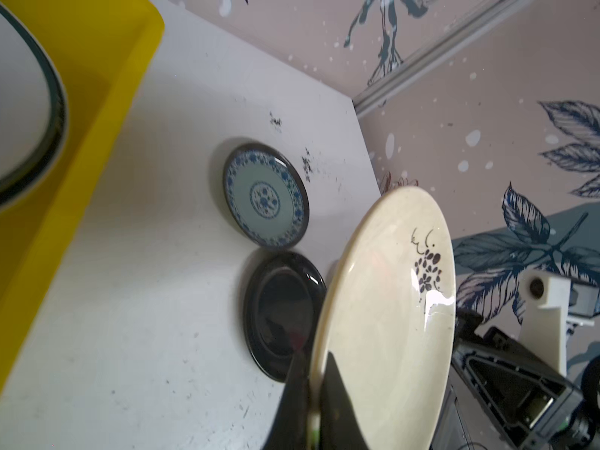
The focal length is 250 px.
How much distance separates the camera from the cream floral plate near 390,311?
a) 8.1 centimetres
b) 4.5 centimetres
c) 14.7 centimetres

c) 14.7 centimetres

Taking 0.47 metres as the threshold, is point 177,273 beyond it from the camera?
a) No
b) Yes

a) No

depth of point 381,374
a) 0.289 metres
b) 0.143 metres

b) 0.143 metres

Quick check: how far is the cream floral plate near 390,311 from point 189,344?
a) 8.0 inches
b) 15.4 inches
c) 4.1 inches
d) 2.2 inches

a) 8.0 inches

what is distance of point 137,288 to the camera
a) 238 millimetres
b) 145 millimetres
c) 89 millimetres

a) 238 millimetres

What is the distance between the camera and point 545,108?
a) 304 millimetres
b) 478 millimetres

b) 478 millimetres

